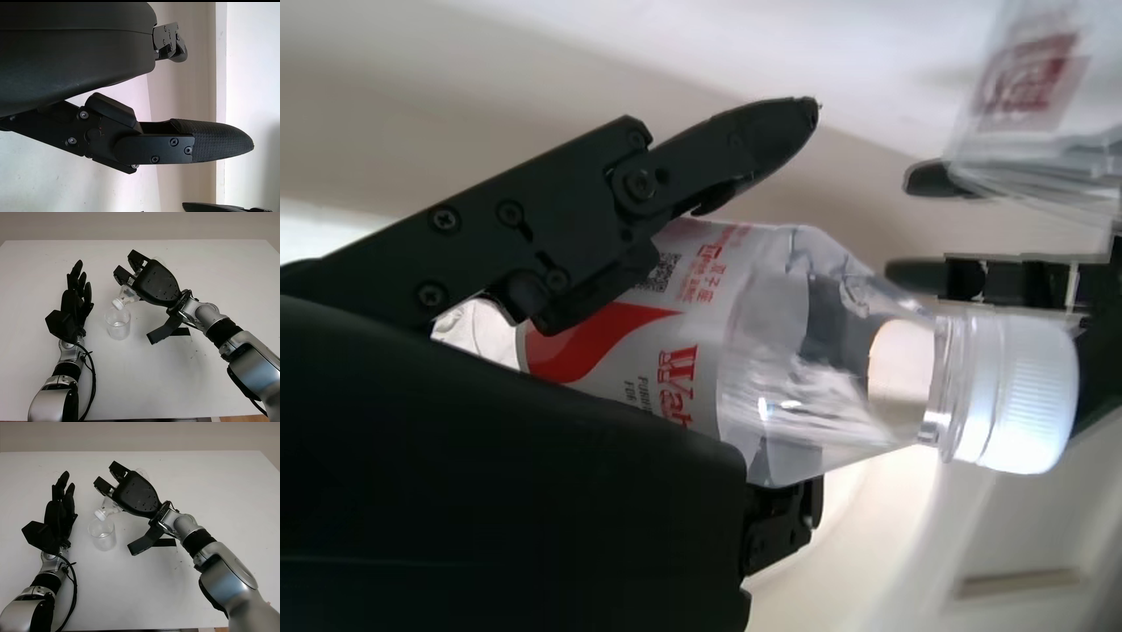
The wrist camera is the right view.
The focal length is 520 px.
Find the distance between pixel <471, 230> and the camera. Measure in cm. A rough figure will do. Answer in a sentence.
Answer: Pixel <471, 230> is at a depth of 7 cm.
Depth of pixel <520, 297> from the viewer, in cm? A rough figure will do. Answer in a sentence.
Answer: Pixel <520, 297> sits 8 cm from the camera.
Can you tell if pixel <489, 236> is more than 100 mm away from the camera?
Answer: No.
